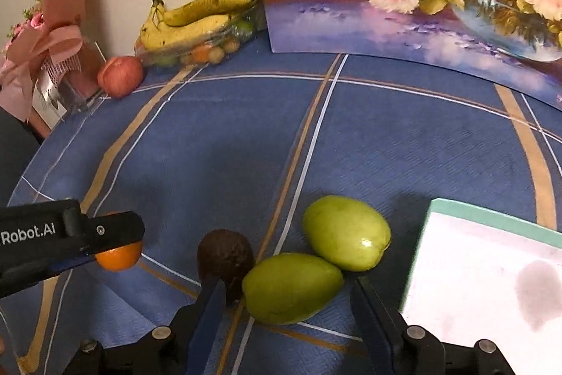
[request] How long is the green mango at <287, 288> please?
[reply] ~5.0 centimeters
